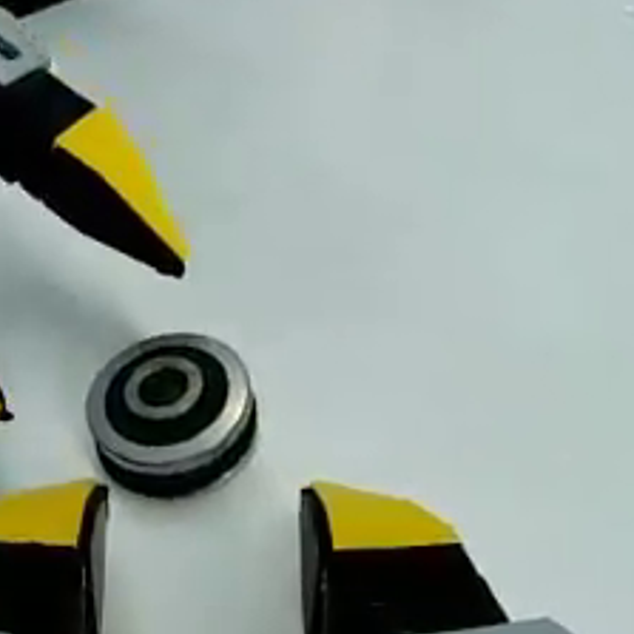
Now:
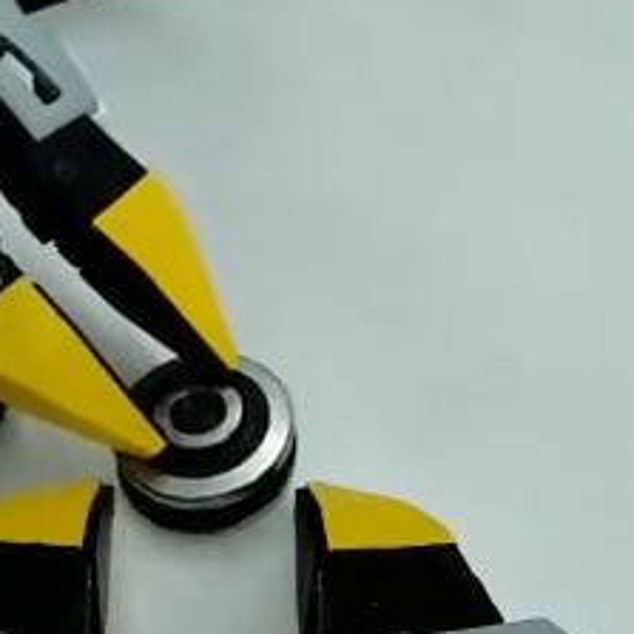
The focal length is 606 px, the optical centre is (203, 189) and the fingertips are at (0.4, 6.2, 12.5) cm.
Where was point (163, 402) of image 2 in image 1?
[131, 379]
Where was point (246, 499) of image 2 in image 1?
[212, 462]
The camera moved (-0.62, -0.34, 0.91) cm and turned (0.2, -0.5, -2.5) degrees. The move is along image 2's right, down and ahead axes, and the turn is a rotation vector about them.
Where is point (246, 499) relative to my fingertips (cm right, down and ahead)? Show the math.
Same point in image 1: (212, 462)
Lens distortion: too large to triangulate
Depth ≈ 11.6 cm
Right of the camera ≈ 0.9 cm
Down from the camera ≈ 6.6 cm
Offset = (right, down, depth) − fingertips = (0.9, 6.6, 11.6) − (0.4, 6.2, 12.5) = (0.5, 0.4, -0.9) cm
Between the fingers? yes
